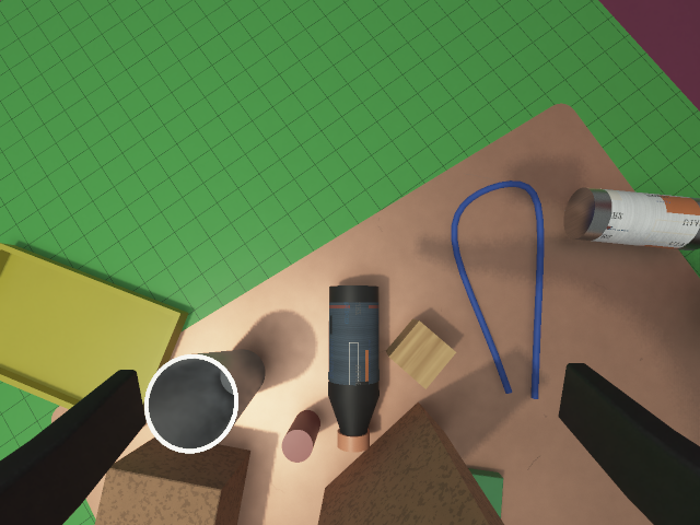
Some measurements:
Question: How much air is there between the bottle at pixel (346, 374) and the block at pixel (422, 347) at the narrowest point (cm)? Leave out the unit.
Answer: 0.8

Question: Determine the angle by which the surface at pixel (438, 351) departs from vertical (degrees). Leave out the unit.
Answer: 90

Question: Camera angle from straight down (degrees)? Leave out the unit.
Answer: 7

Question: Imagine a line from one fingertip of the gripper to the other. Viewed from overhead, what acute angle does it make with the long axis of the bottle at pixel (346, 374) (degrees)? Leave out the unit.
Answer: 89

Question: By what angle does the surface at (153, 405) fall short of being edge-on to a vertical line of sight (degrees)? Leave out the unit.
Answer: 8

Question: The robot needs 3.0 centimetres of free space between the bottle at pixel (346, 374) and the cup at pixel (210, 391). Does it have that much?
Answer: yep

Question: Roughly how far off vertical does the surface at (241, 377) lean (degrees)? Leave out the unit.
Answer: 5

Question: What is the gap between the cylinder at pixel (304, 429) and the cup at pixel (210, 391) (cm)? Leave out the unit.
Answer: 4.0

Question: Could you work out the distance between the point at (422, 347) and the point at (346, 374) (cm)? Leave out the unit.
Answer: 7.2

